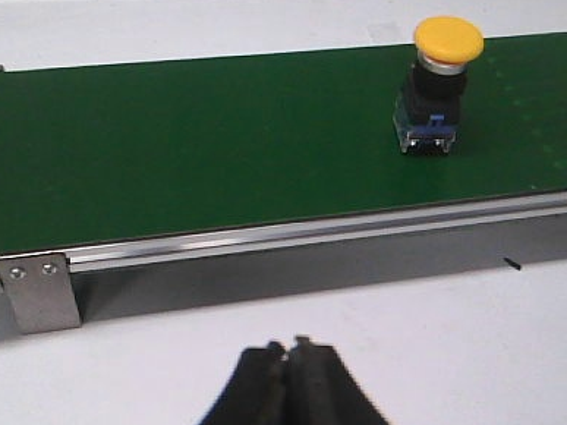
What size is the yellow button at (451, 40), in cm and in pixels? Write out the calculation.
True size ~ 3.6 cm
Edge pixels: (415, 40), (482, 40)
Size in pixels = 482 - 415 = 67 px
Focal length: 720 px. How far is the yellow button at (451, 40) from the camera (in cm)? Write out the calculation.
Distance = focal length * true size / size in pixels = 720 * 3.6 / 67 = 38.7 cm
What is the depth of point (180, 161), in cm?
41.5
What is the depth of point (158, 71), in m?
0.468
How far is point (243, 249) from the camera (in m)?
0.395
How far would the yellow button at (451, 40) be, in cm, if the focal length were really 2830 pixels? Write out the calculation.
Distance = focal length * true size / size in pixels = 2830 * 3.6 / 67 = 152.1 cm
